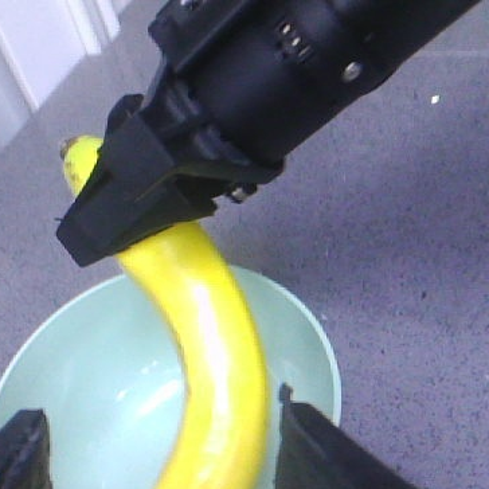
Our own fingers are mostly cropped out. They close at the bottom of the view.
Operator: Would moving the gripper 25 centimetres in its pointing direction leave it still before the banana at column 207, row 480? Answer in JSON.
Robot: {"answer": false}
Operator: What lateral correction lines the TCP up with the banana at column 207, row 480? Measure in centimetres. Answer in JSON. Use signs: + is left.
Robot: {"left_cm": -2.6}
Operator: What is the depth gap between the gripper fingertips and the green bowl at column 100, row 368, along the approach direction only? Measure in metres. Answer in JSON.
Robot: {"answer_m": 0.292}
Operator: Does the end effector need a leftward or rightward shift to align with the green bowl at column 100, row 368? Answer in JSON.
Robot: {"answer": "left"}
